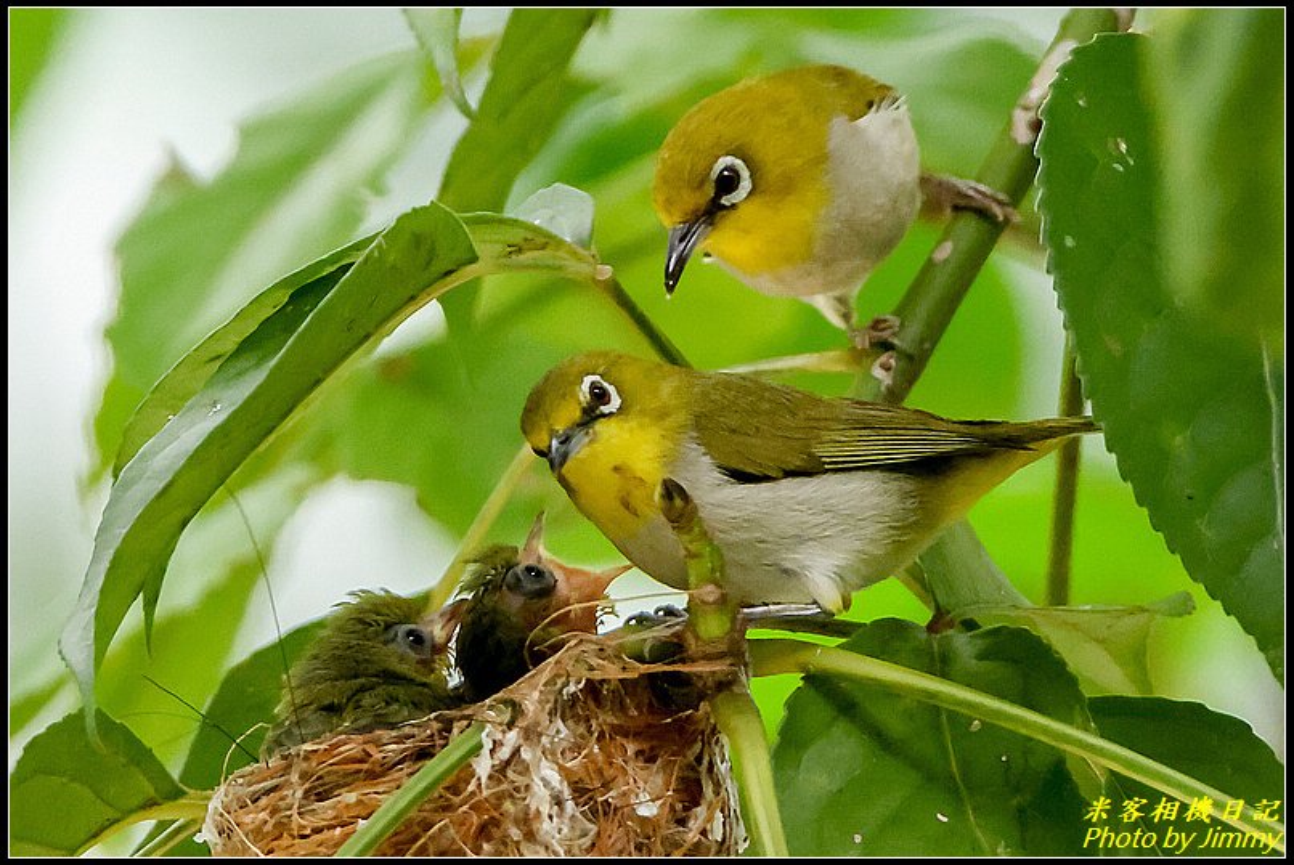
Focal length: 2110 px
[INFO] d(the yellow-green bird seen at (768, 472), the plant stem seen at (960, 275)): 2.8 inches.
[INFO] the yellow-green bird seen at (768, 472) or the nest seen at (520, 775) in front: The nest.
[INFO] the green leaf seen at (1159, 347) depth: 12.4 inches.
[INFO] the green branch seen at (986, 711) camera depth: 12.8 inches.
[INFO] measured depth of the plant stem seen at (960, 275): 15.2 inches.
[INFO] closer one (the point at (671, 387), the point at (801, 262)): The point at (671, 387).
[INFO] Euclidean distance the green branch seen at (986, 711) to the green leaf seen at (1159, 347): 2.4 inches.
